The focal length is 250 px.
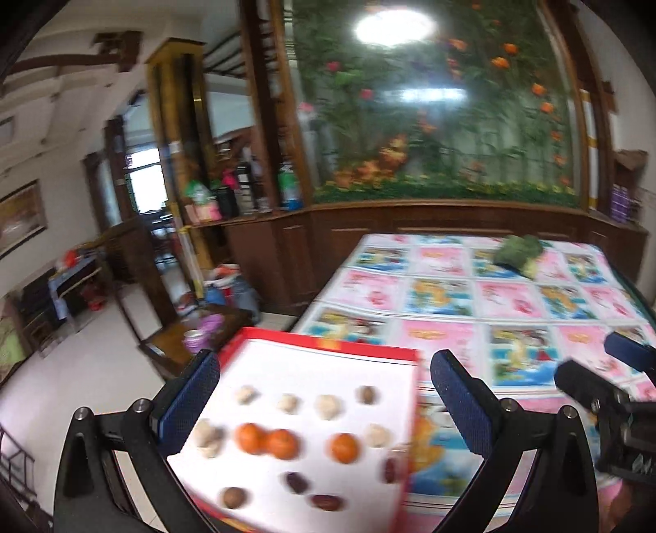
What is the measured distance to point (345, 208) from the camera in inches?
57.36

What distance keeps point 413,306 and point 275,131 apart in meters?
1.572

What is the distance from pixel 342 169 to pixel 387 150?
12.10 inches

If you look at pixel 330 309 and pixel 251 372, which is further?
pixel 330 309

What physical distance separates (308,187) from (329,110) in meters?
0.513

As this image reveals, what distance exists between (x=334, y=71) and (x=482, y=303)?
147.3 centimetres

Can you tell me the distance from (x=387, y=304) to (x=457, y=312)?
0.131 meters

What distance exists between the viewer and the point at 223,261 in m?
2.136

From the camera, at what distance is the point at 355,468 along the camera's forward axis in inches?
7.74

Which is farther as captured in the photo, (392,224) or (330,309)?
(392,224)

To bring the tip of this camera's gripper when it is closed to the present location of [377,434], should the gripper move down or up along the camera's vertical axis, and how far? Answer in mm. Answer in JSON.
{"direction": "down", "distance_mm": 126}

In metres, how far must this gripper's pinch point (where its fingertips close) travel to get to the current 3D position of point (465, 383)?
0.074

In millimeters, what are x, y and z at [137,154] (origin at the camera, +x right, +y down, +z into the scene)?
(-3715, -2423, 3506)

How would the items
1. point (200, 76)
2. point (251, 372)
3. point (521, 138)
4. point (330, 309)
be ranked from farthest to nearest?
point (200, 76) > point (521, 138) > point (330, 309) > point (251, 372)

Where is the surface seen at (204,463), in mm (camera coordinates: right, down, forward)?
(-133, 205, 198)

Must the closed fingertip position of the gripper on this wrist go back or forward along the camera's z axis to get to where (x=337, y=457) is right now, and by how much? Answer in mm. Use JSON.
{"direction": "forward", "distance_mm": 64}

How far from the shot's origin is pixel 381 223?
55.94 inches

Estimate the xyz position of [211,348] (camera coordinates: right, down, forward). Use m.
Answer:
(-0.285, 0.177, 0.569)

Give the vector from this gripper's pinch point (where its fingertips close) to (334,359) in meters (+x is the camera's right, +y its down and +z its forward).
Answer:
(0.012, 0.081, 0.213)

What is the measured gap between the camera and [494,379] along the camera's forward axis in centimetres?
25.8

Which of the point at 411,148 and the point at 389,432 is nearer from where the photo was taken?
the point at 389,432

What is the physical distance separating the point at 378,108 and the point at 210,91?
372.5cm

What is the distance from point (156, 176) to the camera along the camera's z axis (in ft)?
12.964

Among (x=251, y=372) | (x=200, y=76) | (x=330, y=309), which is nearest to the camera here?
(x=251, y=372)

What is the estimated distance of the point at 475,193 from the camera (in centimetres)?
117.6

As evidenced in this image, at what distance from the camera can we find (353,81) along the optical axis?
1.131m

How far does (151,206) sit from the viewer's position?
12.231 ft
